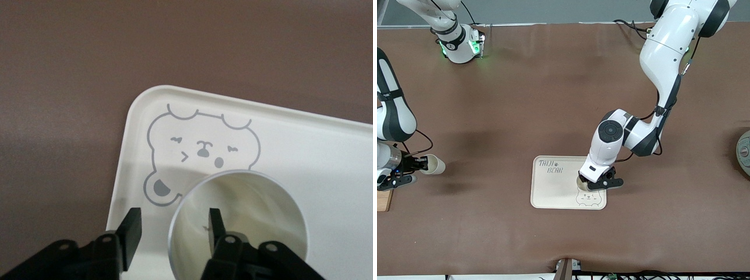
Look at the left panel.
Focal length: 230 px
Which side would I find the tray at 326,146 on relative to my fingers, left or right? right
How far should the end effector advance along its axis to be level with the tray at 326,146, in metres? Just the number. 0.054
